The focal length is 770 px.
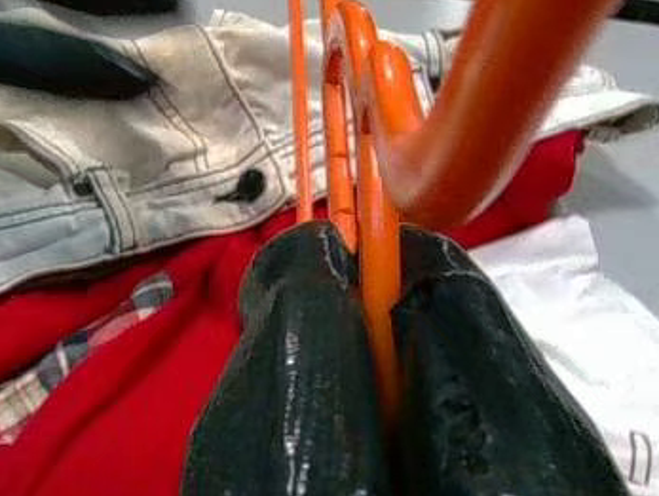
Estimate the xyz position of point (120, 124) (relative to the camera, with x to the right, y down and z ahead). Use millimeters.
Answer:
(-105, -62, 378)

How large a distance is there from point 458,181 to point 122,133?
346 mm

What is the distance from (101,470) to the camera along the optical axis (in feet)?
0.896

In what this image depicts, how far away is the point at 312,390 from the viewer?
0.213ft

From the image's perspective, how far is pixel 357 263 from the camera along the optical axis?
0.281 feet

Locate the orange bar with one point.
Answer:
(361,179)

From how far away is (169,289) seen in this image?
0.344 metres

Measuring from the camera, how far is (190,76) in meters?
0.390

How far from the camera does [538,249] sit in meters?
0.416

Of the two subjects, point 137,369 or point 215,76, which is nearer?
point 137,369

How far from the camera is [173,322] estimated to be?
32.9 centimetres

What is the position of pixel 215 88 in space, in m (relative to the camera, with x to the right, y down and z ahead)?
(-0.060, -0.083, 0.393)

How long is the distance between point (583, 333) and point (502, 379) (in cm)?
32.4

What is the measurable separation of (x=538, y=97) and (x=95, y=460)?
26.0 centimetres

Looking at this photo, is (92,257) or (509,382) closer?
(509,382)

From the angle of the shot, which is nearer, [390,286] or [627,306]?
[390,286]

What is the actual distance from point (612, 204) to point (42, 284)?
0.331 metres

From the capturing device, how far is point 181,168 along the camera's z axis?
0.386 metres
